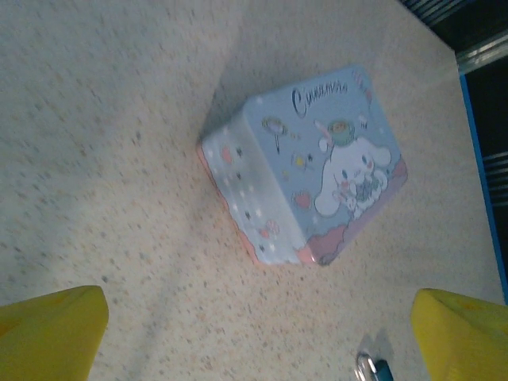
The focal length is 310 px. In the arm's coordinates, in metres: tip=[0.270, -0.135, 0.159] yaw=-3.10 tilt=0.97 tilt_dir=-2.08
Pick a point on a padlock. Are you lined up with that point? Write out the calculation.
Padlock: pixel (371, 369)
Spot straight below the gripper: (125, 293)
Error right in the image ≈ 0.261 m
Error up in the image ≈ -0.078 m
Image right, in the arm's axes = (cos(yaw), sin(yaw)) = (cos(-3.10), sin(-3.10)) = (-0.999, -0.042)
Image up, in the arm's axes = (-sin(yaw), cos(yaw)) = (0.042, -0.999)
Move = error right × image right + error up × image up = 0.261 × (-0.999, -0.042) + (-0.078) × (0.042, -0.999) = (-0.264, 0.067) m
Goal = tip + move = (0.270, -0.135) + (-0.264, 0.067) = (0.006, -0.068) m
Distance to move = √((-0.264)² + 0.067²) = 0.272 m
Lined up (within 0.02 m)? 0.272 ≥ 0.02, so no
